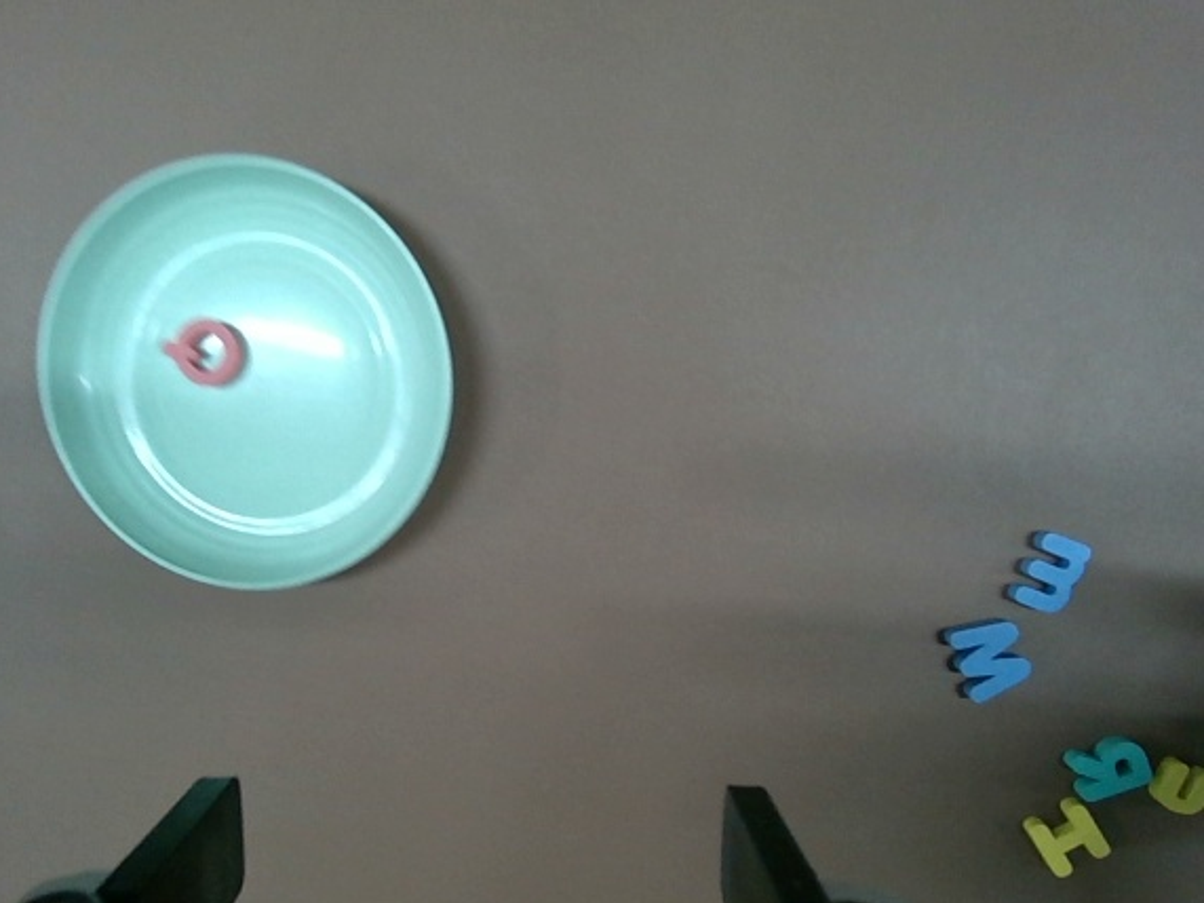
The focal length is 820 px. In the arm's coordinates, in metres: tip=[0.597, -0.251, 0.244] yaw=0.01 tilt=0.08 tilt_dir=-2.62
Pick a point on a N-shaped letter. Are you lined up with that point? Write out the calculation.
N-shaped letter: at (1080, 832)
Where the gripper would land: (549, 577)
Gap right in the image ≈ 0.264 m
Gap up in the image ≈ -0.130 m
Image right, in the arm's axes = (cos(yaw), sin(yaw)) = (cos(0.01), sin(0.01)) = (1.000, 0.010)
Image up, in the arm's axes = (-sin(yaw), cos(yaw)) = (-0.010, 1.000)
Move = gap right × image right + gap up × image up = 0.264 × (1.000, 0.010) + (-0.130) × (-0.010, 1.000) = (0.265, -0.127) m
New position = tip + move = (0.597, -0.251) + (0.265, -0.127) = (0.862, -0.378) m
Length of the move = √(0.265² + (-0.127)²) = 0.294 m
Lined up (within 0.02 m)? 0.294 ≥ 0.02, so no
